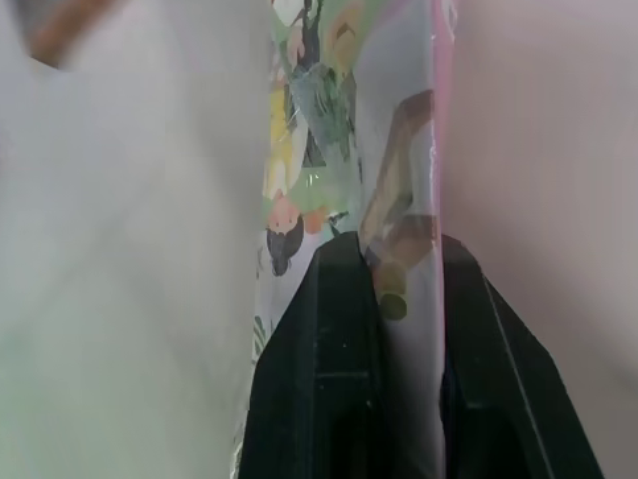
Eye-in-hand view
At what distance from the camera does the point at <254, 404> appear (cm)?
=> 6.1 centimeters
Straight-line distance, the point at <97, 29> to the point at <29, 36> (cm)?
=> 5.6 centimeters
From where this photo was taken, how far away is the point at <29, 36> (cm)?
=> 26.5 centimeters
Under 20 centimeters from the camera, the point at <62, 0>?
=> no
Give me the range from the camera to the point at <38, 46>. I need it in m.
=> 0.257 meters
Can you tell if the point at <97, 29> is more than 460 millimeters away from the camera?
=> no
